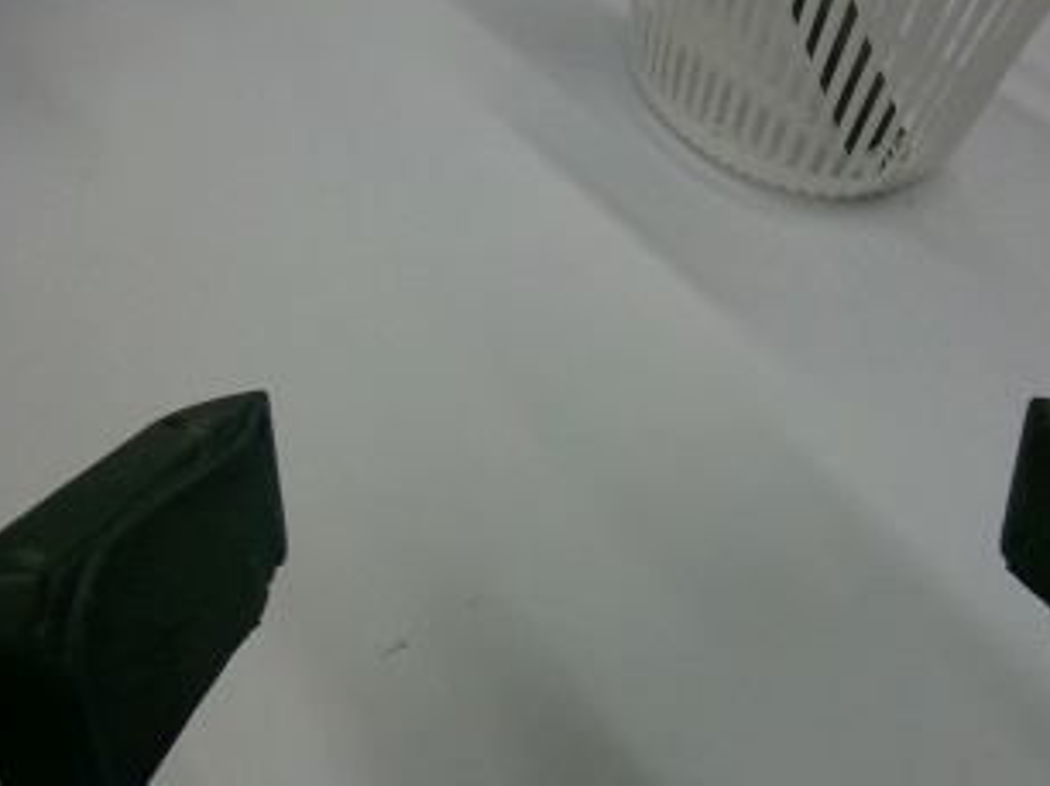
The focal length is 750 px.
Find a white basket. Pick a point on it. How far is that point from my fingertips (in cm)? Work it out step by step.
Where the fingertips would meet: at (637, 416), depth ≈ 11.2 cm
White basket: at (818, 66), depth ≈ 21.1 cm
Ahead = object depth - fingertip depth = 21.1 - 11.2 = 9.9 cm
Right of the fingertips ≈ 5.9 cm
Down from the fingertips ≈ -9.3 cm
Straight-line distance = √(ahead² + right² + down²) = √(9.9² + 5.9² + (-9.3)²) = 14.8 cm
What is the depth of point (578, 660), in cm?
16.5
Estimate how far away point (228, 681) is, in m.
0.157
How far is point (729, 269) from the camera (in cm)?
23.4
